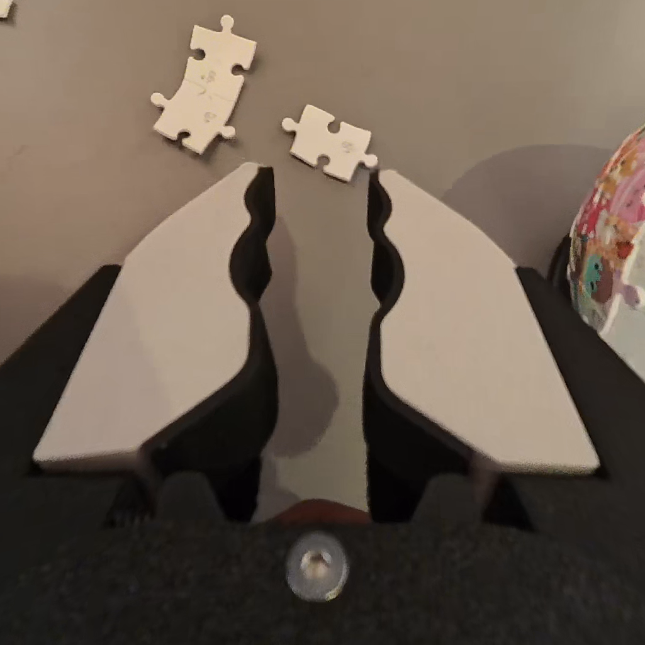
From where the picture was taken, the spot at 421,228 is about 10.1 cm away.
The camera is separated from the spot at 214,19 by 20.5 cm.
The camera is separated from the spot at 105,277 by 8.9 cm.
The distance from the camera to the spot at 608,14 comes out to 22.0 cm.
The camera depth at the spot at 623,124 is 21.6 cm.
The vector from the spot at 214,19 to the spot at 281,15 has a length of 3.0 cm.
